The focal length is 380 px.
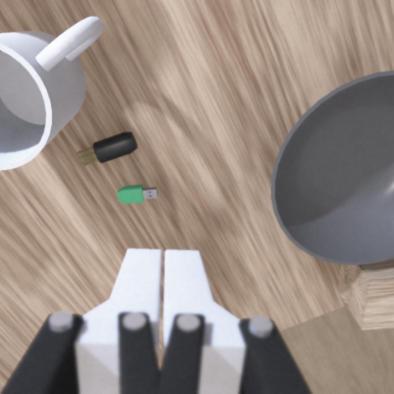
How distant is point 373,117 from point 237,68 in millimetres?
115

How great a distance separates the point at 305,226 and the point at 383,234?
6.6 centimetres

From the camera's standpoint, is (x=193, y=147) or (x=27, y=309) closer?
(x=193, y=147)

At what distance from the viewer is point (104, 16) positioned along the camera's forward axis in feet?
0.876

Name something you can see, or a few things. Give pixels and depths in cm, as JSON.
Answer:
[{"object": "mug", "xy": [2, 94], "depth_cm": 28.0}, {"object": "plug", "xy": [108, 149], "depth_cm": 29.4}, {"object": "bowl", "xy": [361, 171], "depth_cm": 32.8}, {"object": "block", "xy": [387, 292], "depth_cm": 32.3}]

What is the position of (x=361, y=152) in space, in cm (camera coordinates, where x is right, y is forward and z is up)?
(13.4, 32.1, 3.7)

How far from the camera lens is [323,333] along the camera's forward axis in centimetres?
165.1

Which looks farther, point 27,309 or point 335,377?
point 335,377

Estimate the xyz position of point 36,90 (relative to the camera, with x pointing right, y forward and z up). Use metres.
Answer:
(-0.122, 0.281, 0.081)

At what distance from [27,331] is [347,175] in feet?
1.137

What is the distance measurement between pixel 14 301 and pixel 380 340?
5.612ft

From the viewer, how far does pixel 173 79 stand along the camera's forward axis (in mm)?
289

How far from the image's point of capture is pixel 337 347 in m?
1.691

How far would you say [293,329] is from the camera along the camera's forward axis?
163.1cm

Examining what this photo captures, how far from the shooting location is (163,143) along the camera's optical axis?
1.018 ft

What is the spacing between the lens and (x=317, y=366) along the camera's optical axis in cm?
173.4

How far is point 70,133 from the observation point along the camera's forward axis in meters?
0.301

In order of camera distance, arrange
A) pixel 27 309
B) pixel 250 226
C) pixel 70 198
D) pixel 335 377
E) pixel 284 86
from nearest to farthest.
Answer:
pixel 284 86
pixel 70 198
pixel 250 226
pixel 27 309
pixel 335 377
